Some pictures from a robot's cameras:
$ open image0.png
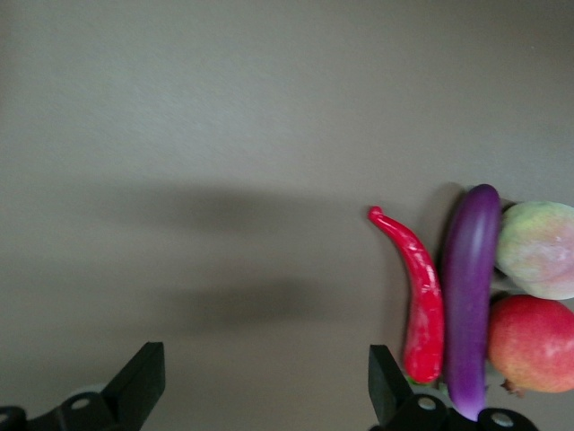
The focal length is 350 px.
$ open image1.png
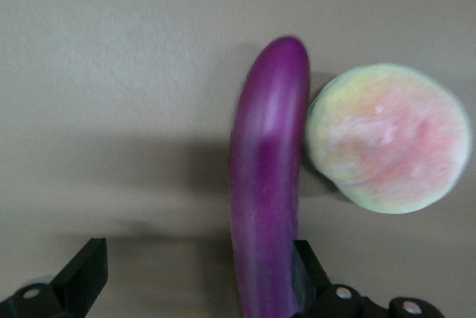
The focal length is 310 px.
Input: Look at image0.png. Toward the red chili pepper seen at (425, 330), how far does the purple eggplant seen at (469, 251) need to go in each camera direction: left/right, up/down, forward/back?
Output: left by 3.0 centimeters, down by 6.6 centimeters and forward by 1.2 centimeters
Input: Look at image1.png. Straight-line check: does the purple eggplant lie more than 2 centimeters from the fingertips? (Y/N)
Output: Y
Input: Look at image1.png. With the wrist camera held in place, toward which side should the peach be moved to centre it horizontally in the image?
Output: left
